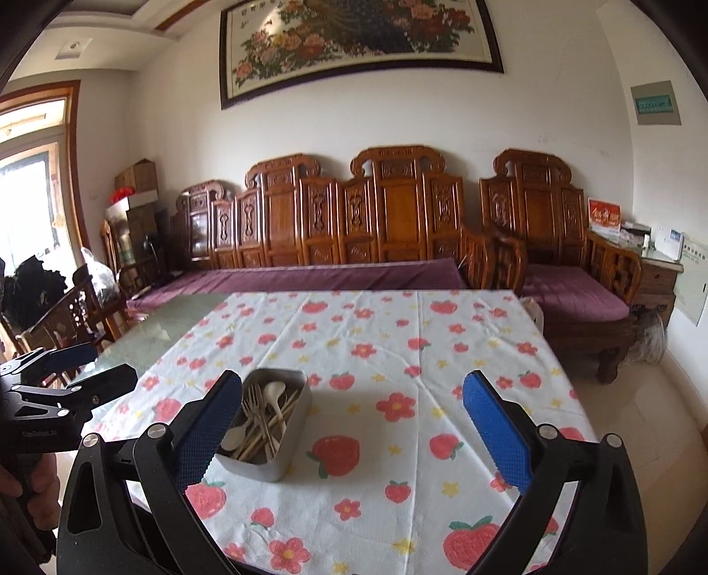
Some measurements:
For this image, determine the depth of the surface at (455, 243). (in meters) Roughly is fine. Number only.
1.4
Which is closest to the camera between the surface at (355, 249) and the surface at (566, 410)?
surface at (566, 410)
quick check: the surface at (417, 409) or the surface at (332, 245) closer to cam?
surface at (417, 409)
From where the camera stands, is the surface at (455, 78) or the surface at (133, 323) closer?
surface at (455, 78)
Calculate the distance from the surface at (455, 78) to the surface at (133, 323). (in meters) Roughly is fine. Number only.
2.6
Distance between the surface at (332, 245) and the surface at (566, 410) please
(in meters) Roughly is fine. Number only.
1.4
